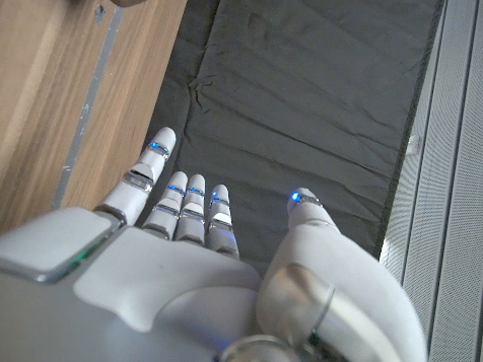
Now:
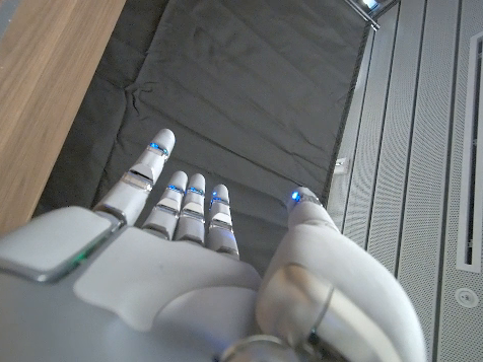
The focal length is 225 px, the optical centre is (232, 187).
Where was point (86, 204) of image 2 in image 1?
hidden
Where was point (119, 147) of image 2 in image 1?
[186, 141]
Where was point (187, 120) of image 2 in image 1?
[245, 109]
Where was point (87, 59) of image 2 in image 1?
[161, 60]
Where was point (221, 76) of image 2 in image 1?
[277, 60]
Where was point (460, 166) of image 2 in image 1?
out of view
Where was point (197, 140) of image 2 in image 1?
[256, 128]
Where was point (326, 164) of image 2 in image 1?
[397, 143]
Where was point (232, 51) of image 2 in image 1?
[288, 32]
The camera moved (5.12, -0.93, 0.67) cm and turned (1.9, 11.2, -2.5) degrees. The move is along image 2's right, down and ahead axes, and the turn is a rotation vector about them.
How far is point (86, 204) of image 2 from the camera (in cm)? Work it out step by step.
Same point in image 1: hidden, so can't triangulate
Depth ≈ 54.0 cm
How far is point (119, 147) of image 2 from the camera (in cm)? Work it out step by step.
Same point in image 1: (186, 141)
Lens distortion: small
Without the rotation = (186, 141) rotated by (-1.9, -11.2, 2.5) degrees = (140, 143)
Parallax in x = 140 − 119 = 21 px
Pixels from centre = 140 − 232 = -92 px
Depth = (focal length × move right − pixels from centre × move ahead) / parallax = (225 × 5.12 − (-92) × 0.67) / 21 = (1152 − (-61.64)) / 21 = 1213.64 / 21 = 57.8 cm
